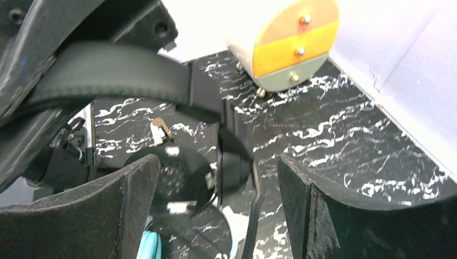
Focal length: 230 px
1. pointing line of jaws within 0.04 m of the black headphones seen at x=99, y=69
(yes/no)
no
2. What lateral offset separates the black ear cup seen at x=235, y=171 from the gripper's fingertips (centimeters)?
Just about 1.3 cm to the right.
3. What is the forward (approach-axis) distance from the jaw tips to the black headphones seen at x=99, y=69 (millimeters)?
Looks like 5 mm.
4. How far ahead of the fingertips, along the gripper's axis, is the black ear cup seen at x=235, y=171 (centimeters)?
Around 0.5 cm to go.
